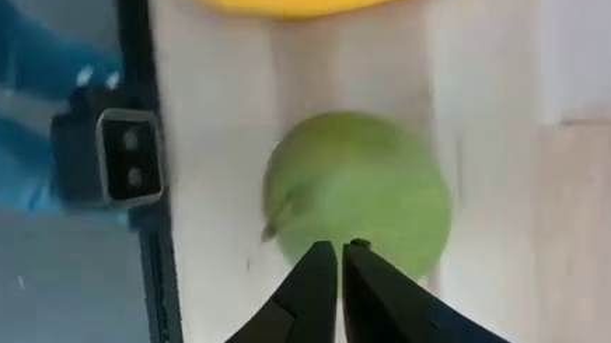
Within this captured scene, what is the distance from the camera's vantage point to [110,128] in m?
0.208

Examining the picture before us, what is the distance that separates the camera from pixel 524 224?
0.206m

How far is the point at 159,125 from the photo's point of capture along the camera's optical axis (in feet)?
0.806

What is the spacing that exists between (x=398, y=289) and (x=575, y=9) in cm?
18.4

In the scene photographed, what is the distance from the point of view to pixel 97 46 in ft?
0.840

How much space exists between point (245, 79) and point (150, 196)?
0.252ft

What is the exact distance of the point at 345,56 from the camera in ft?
0.736

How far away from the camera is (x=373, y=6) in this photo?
0.220 m

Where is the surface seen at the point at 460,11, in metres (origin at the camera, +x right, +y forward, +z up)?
(0.071, 0.212, 0.073)

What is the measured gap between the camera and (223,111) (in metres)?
0.242

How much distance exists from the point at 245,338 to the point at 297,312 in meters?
0.010

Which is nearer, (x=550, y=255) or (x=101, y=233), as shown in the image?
(x=550, y=255)

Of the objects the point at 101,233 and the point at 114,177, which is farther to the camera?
the point at 101,233

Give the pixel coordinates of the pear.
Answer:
(355, 199)

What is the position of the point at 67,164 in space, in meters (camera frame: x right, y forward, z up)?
(-0.107, 0.204, 0.003)

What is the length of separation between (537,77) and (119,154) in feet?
0.631

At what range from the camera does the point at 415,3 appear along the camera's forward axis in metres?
0.216

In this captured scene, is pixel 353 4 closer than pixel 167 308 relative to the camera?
Yes
